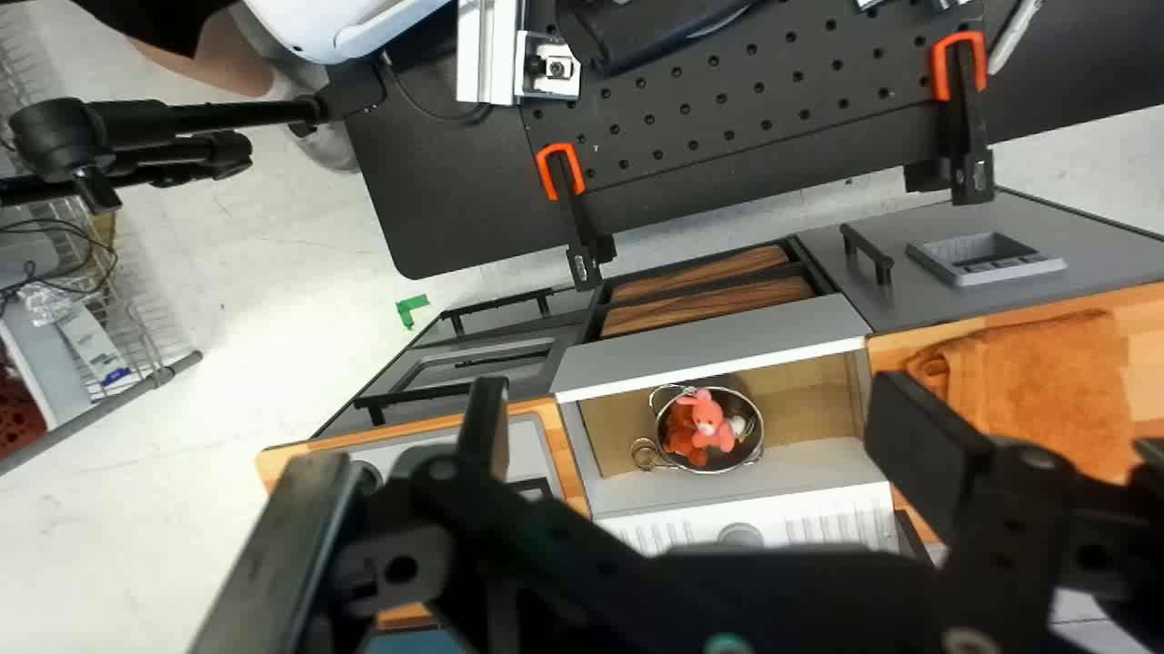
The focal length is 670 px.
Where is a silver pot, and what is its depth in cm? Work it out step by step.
Pixel: (652, 457)
Opposite edges: (655, 428), (762, 431)
Span in pixels = √((762 − 655)² + (431 − 428)²) = 107 px
Physical span ≈ 12.5 cm
Distance = focal length × physical span ÷ span in pixels = 670 × 12.5 ÷ 107 = 78.3 cm
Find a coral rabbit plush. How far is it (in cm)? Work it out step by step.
Pixel: (713, 428)
Opposite edges: (695, 392), (715, 445)
Span in pixels = √((715 − 695)² + (445 − 392)²) = 57 px
Physical span ≈ 6.6 cm
Distance = focal length × physical span ÷ span in pixels = 670 × 6.6 ÷ 57 = 77.6 cm
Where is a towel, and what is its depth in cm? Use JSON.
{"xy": [1028, 380], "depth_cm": 63.6}
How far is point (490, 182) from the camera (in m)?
0.52
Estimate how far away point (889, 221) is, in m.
1.09
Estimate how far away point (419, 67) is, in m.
0.49
